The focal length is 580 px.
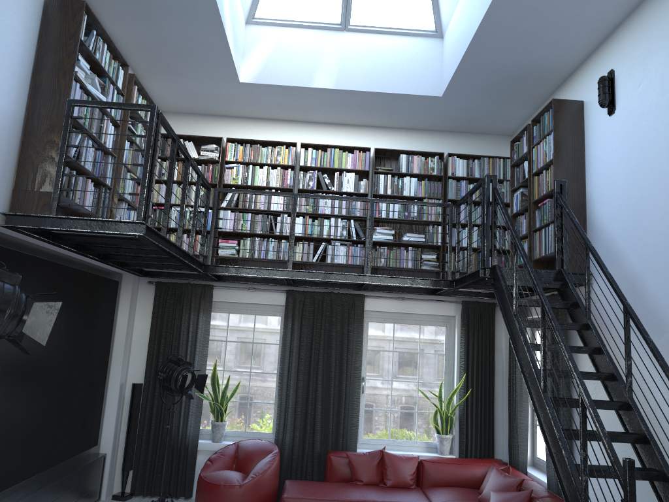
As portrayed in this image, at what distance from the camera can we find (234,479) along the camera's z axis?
5711 millimetres

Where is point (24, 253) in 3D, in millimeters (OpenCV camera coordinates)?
(-2362, 199, 4411)

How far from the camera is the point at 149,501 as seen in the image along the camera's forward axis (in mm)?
6248

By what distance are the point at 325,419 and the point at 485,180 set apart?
331 cm

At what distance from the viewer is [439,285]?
6.10 m

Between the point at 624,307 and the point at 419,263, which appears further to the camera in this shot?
the point at 419,263

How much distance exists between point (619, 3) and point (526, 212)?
219 centimetres

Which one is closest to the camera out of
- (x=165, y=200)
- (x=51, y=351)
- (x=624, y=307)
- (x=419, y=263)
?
(x=624, y=307)

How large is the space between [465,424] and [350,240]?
2.48m

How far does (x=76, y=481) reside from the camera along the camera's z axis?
18.1ft

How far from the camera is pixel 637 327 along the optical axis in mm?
3701

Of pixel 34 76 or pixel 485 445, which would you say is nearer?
pixel 34 76

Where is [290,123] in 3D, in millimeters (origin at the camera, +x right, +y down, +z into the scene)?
(-561, -1321, 7361)

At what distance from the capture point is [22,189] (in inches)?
156

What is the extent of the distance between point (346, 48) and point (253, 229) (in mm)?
2327

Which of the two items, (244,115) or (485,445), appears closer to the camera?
(485,445)

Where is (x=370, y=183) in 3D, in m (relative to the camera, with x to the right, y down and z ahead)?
(0.45, -0.56, 7.25)

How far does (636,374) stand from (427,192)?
3.31 metres

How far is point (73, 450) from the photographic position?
5.58m

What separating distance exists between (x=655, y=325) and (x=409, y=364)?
3.39 m

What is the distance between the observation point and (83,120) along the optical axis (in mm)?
4391

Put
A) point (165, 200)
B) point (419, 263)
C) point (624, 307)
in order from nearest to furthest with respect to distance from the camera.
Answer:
1. point (624, 307)
2. point (165, 200)
3. point (419, 263)

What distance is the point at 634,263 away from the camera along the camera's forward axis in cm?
435
